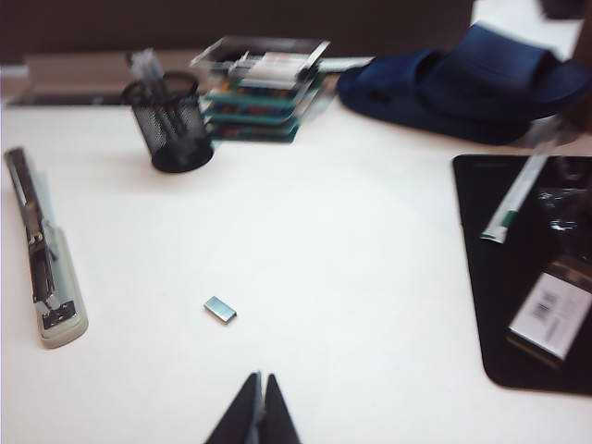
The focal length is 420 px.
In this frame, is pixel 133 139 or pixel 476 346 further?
pixel 133 139

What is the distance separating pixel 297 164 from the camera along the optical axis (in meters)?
0.527

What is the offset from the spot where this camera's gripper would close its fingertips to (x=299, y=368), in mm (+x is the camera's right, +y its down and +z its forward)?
(7, 76, 228)

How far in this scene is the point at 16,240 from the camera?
0.467 meters

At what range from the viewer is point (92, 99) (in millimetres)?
732

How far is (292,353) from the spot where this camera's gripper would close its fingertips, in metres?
0.247

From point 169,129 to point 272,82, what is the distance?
0.157 meters

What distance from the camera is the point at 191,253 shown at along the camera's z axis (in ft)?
1.397

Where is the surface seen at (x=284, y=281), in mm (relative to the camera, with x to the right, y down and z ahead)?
(-16, 56, 388)

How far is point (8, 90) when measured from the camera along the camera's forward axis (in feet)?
2.624

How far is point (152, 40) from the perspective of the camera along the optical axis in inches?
29.26

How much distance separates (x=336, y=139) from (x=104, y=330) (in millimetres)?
357

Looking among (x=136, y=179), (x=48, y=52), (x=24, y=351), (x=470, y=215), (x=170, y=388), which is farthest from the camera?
(x=48, y=52)

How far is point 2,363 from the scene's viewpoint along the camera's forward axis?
0.350 metres

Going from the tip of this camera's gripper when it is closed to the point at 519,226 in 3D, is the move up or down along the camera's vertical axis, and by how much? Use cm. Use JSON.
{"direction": "up", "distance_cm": 3.2}

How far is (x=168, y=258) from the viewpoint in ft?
1.392

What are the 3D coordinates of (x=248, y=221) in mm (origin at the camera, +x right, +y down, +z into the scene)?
(-57, 1, 455)

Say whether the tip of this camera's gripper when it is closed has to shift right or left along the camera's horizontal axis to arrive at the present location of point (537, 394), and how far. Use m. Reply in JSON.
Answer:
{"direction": "right", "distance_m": 0.173}

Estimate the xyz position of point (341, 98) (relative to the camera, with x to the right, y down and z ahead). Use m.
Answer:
(0.060, -0.181, 0.624)

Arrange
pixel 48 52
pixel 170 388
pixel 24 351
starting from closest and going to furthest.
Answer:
pixel 170 388
pixel 24 351
pixel 48 52

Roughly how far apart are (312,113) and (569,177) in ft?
1.112

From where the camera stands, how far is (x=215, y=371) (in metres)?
0.328

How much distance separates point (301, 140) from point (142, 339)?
32.7cm

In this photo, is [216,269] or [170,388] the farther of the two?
[216,269]

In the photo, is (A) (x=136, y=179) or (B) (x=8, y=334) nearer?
(B) (x=8, y=334)

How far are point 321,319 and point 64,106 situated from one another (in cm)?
62.3

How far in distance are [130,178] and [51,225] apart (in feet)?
0.359
